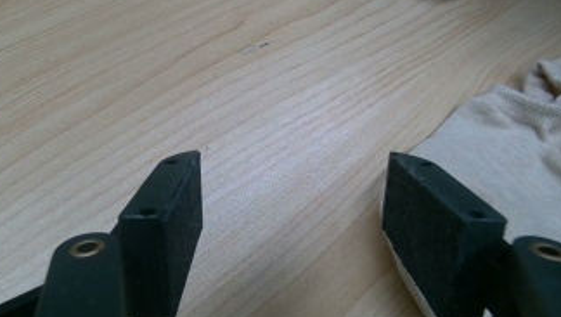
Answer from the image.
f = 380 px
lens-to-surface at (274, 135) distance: 164mm
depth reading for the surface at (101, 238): 68mm
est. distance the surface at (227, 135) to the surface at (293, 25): 83mm
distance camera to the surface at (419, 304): 129mm
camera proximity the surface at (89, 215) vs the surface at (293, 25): the surface at (89, 215)
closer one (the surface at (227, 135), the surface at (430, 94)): the surface at (227, 135)
